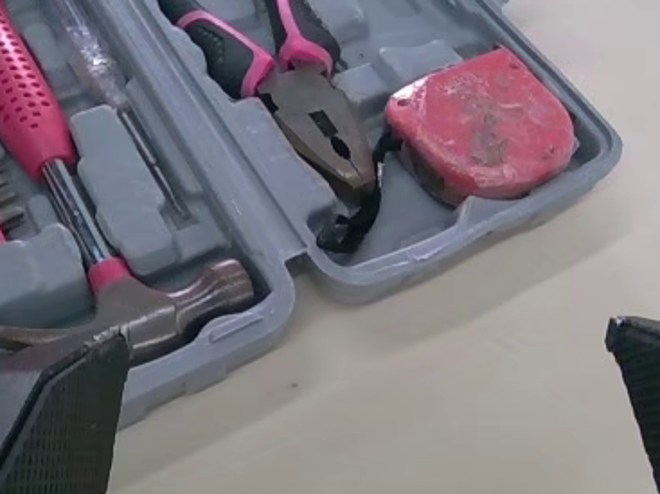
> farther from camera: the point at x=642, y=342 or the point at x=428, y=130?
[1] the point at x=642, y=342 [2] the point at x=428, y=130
2
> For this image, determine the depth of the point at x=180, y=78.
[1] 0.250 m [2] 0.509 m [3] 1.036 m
1
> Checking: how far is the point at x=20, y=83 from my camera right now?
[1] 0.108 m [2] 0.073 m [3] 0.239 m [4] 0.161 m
3
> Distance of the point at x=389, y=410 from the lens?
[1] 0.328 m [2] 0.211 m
2
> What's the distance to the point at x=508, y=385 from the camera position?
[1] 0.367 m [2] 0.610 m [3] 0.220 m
3
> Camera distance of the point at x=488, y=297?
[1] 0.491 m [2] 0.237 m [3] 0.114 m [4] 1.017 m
2
